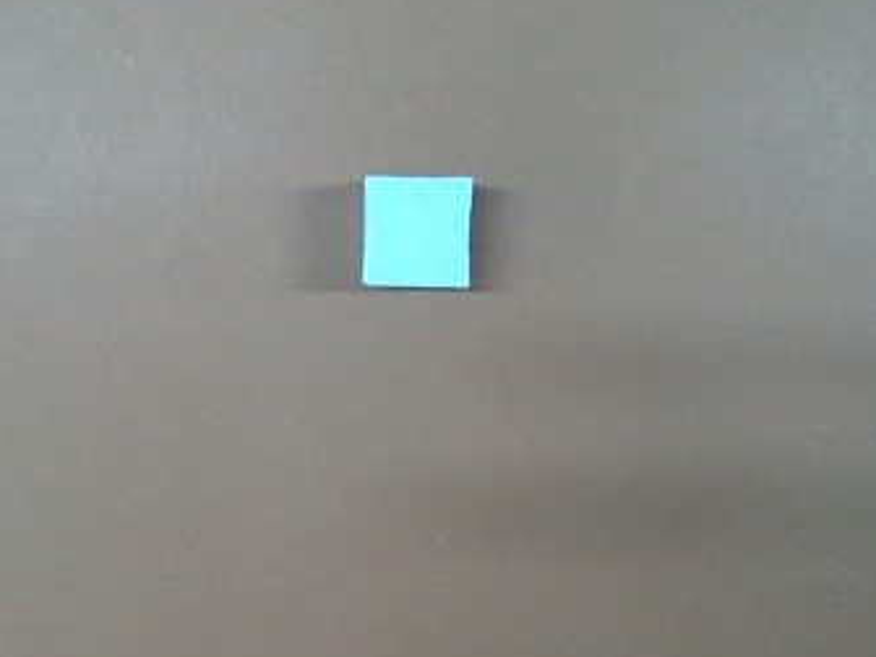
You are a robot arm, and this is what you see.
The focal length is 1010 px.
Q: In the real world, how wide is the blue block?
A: 0.057 meters.
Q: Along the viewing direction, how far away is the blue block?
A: 0.548 meters.
